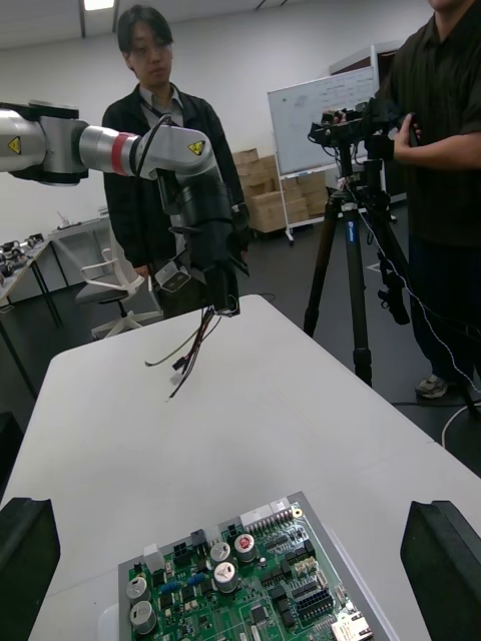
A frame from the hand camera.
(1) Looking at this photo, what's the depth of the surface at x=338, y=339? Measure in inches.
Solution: 99.0 inches
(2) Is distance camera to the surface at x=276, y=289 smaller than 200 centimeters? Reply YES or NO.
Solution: NO
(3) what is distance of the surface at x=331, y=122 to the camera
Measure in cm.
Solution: 109.8 centimeters
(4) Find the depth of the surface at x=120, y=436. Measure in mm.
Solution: 820 millimeters
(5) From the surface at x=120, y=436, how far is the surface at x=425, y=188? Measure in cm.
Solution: 118.6 centimeters
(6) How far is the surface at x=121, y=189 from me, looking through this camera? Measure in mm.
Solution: 1517 millimeters
